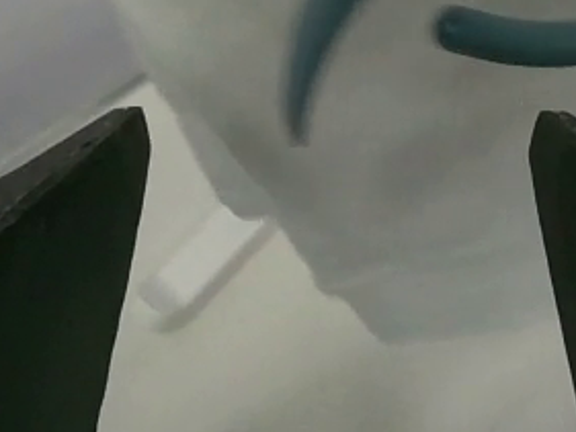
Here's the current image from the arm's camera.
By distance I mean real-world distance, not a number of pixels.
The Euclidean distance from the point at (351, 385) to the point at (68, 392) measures 38.3 centimetres.
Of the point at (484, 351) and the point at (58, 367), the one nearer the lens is the point at (58, 367).
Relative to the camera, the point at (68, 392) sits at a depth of 11.3 centimetres.
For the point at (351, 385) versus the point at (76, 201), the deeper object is the point at (351, 385).
